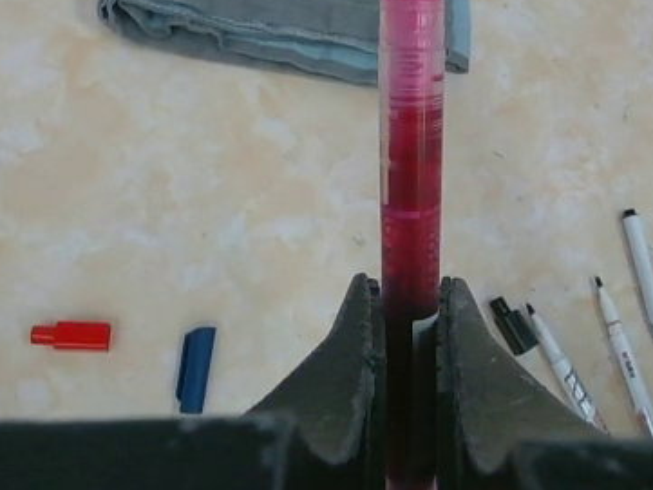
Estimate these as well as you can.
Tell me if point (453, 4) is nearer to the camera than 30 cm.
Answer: no
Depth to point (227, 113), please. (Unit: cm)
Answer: The depth is 40.2 cm.
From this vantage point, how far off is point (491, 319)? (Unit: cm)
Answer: About 39.3 cm from the camera.
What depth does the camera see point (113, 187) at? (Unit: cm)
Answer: 38.0 cm, roughly.
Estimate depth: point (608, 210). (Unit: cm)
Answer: The depth is 42.5 cm.
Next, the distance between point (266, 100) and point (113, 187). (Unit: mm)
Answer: I'd say 96 mm.
